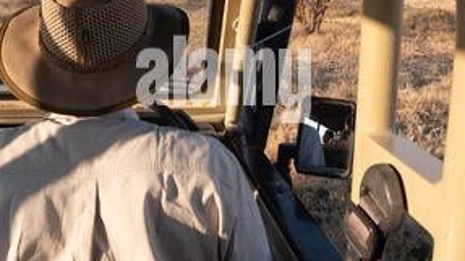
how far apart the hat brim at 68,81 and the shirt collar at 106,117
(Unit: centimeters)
Roughly 8.8 cm in a straight line.

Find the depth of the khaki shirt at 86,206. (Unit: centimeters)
It's 146.4 cm away.

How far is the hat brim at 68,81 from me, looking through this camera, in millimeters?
Somewhere near 1541 mm.

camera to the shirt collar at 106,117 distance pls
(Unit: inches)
It's about 60.3 in away.

